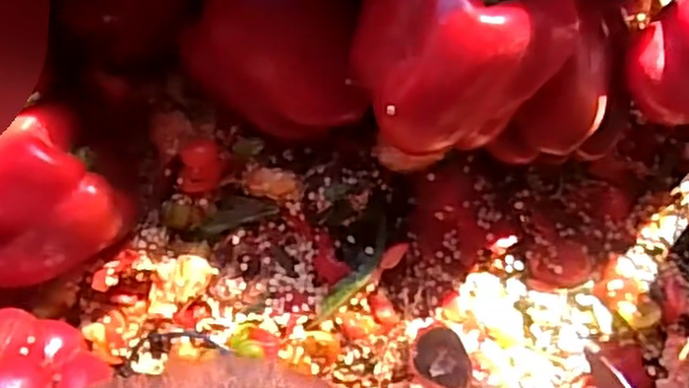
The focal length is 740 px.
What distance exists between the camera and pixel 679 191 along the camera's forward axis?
16.86 inches

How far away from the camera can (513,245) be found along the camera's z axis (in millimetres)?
423

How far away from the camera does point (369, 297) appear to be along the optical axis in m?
0.422

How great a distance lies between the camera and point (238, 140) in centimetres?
41.8

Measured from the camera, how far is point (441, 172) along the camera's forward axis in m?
0.415

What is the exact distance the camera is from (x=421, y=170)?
1.361ft

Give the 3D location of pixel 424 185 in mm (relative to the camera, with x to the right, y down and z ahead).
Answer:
(45, -5, 417)

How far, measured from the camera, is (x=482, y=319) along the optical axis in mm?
430

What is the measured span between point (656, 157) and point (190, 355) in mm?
293

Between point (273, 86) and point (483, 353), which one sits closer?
point (273, 86)

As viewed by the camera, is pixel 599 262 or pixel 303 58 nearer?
pixel 303 58

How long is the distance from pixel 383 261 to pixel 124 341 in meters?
0.159

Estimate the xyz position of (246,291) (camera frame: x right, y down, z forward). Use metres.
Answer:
(-0.057, 0.057, 0.428)

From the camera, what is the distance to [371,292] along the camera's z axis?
42.4 centimetres

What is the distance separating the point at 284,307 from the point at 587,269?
17.7cm

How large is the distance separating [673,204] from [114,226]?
31.7 cm

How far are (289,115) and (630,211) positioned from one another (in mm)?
209

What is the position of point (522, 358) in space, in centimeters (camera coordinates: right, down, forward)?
(10.4, 9.7, 43.4)

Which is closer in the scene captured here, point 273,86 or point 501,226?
point 273,86

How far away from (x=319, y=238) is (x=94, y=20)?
0.169 meters

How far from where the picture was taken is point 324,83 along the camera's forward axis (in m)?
0.377
